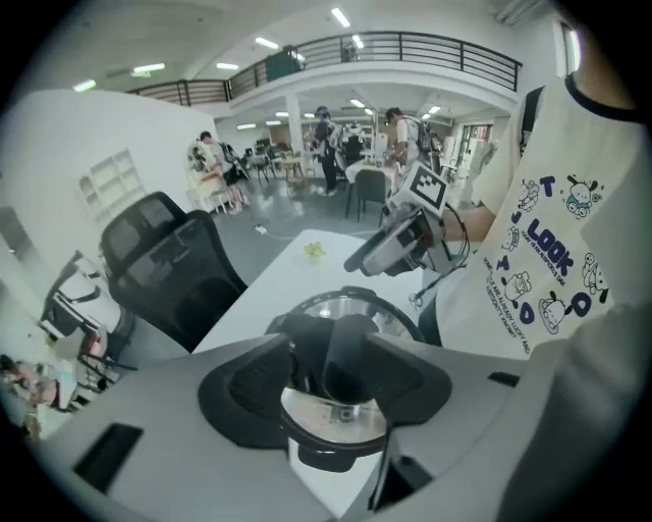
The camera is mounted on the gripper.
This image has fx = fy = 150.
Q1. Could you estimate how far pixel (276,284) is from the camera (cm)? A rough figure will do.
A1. 56cm

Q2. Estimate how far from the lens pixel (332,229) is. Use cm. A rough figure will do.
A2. 246cm

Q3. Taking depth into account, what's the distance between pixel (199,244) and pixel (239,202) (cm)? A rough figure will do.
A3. 372cm

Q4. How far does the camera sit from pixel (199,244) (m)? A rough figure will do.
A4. 0.57m

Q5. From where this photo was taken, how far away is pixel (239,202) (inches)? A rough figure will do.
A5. 142in

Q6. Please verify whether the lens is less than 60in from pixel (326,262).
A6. yep

